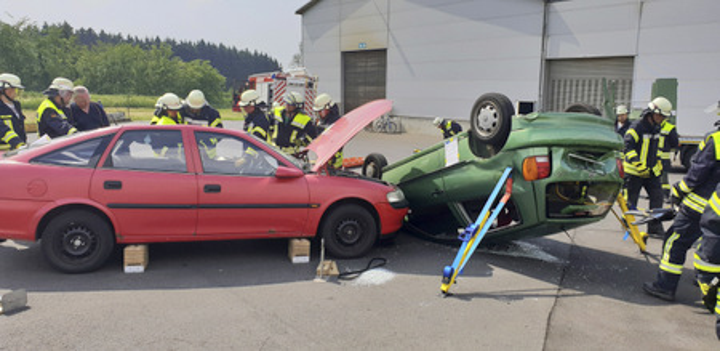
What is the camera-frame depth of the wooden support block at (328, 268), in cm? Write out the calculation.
Edge pixels: (316, 271), (340, 272)
Actual span across the line of sight ~ 22.9 cm
Apparent span = sqrt((340 - 316)**2 + (272 - 271)**2) = 24 px
Focal length ~ 510 px
Distance = focal length * actual span / apparent span = 510 * 22.9 / 24 = 486.6 cm
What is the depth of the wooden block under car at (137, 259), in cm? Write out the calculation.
Edge pixels: (135, 244), (135, 273)
Actual span across the line of sight ~ 26.5 cm
Apparent span = 273 - 244 = 29 px
Distance = focal length * actual span / apparent span = 510 * 26.5 / 29 = 466.0 cm
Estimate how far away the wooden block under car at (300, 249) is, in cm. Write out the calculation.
Edge pixels: (299, 238), (299, 263)
Actual span across the line of sight ~ 25.7 cm
Apparent span = 263 - 238 = 25 px
Distance = focal length * actual span / apparent span = 510 * 25.7 / 25 = 524.3 cm
